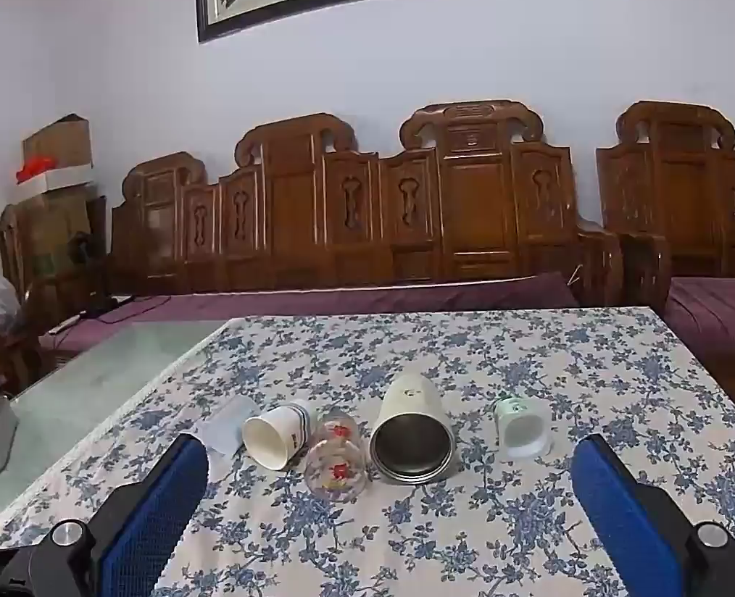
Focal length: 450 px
Is the spot at <314, 549> more remote from the camera than the spot at <572, 182>?
No
Tell me the distance from the viewpoint to the spot at <661, 570>.
Roughly 58 millimetres.
Could you estimate how far the spot at <182, 101> is from the camera?
Estimated at 1841 millimetres.
depth of the spot at <512, 446>
501 millimetres, roughly.
So how far is the spot at <512, 446> from the spot at <572, 182>?
Somewhere around 1232 millimetres.
How far from the camera would you say the spot at <365, 593> is?
Roughly 336 millimetres from the viewpoint.
Length of the straight line joining the spot at <365, 593> and the spot at <182, 101>?
They're about 2119 millimetres apart.
How far from the camera would you say the spot at <188, 335> is?
Roughly 1066 millimetres.
